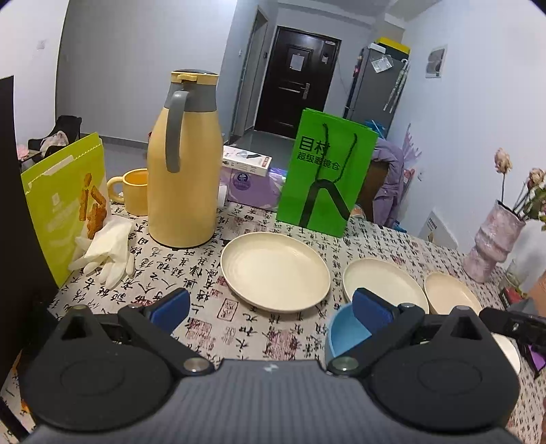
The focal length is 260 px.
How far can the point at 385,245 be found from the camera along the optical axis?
661 millimetres

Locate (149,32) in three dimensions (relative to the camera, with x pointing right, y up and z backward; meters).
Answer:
(-1.431, 2.278, -2.073)

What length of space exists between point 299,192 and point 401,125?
2.496 metres

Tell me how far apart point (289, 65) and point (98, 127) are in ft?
11.448

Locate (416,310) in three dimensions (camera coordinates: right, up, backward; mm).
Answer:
(57, -33, -85)

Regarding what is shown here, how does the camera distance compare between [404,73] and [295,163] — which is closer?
[295,163]

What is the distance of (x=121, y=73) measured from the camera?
92.66 inches

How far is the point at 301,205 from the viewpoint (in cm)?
61.1

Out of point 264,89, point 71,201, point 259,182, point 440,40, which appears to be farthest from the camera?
point 264,89

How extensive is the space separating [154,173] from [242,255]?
0.746ft

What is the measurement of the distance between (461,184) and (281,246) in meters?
1.395

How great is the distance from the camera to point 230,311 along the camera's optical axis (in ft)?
1.244

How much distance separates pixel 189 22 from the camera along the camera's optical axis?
201.2 cm

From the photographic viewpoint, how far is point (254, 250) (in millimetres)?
518

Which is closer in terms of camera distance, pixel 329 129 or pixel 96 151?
pixel 96 151

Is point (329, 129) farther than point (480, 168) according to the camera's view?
No

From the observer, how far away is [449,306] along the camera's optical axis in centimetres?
48.4

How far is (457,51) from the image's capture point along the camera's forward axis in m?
1.247

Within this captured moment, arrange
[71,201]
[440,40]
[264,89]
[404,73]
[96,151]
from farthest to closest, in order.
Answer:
1. [264,89]
2. [404,73]
3. [440,40]
4. [96,151]
5. [71,201]

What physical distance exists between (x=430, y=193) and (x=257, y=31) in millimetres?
3510

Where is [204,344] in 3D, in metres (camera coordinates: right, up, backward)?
(-0.093, -0.164, -0.321)

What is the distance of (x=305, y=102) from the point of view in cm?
445.1

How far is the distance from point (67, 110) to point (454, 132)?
4746 millimetres
